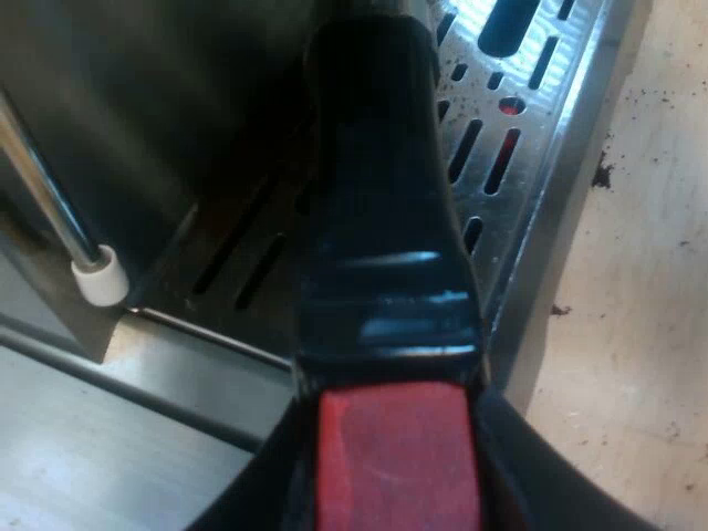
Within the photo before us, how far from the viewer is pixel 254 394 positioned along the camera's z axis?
214 millimetres

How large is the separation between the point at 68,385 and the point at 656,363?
0.220 meters

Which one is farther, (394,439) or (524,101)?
(524,101)

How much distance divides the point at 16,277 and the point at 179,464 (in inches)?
2.84

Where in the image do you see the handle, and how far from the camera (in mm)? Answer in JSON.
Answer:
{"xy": [375, 221], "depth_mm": 102}

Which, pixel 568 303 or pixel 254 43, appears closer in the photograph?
pixel 254 43

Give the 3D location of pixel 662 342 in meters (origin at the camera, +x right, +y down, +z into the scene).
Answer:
(0.123, 0.025, 0.277)

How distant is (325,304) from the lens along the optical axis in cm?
9.4

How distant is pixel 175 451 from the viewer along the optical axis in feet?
0.675

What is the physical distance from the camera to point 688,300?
0.288 m

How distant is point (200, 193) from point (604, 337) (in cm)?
17.3

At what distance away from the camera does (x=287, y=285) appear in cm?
23.2

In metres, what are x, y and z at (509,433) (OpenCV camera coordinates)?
(0.021, 0.021, 0.095)

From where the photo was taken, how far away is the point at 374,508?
0.084 metres

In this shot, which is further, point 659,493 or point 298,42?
point 298,42

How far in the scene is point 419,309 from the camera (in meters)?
0.094

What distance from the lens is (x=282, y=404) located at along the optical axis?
0.353ft

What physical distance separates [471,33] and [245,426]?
7.90 inches
